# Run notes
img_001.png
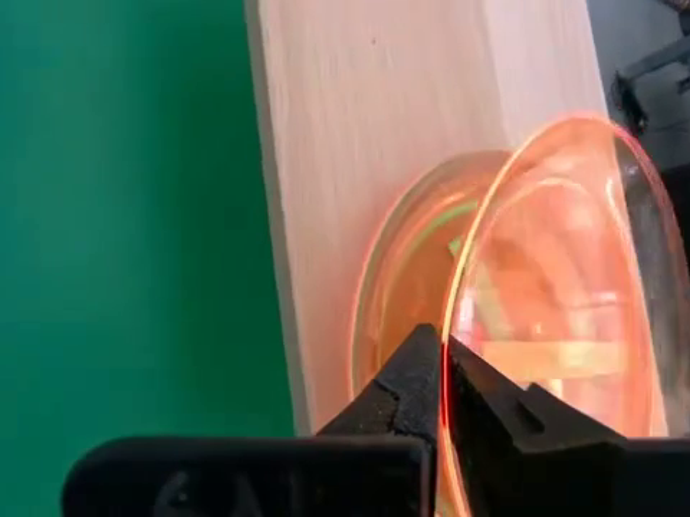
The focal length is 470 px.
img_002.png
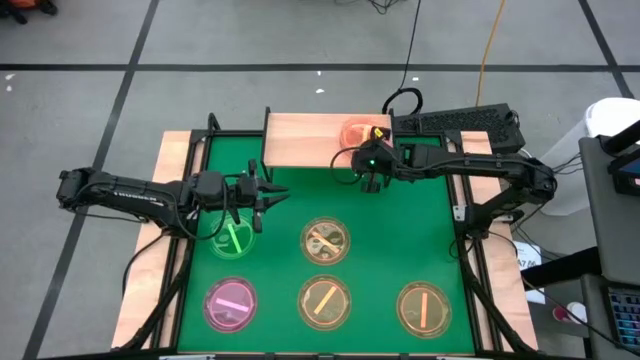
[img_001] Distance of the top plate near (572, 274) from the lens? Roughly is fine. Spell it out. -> Fifteen centimetres
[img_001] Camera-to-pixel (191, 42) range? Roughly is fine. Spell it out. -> Twenty-eight centimetres
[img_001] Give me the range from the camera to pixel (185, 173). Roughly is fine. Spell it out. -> Twenty-six centimetres
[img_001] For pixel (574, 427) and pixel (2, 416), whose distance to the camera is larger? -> Pixel (2, 416)
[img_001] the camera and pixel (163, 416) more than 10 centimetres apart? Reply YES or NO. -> YES
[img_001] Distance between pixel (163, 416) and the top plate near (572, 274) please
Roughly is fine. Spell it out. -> Twenty centimetres
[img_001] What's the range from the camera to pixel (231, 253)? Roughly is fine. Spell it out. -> Twenty-seven centimetres
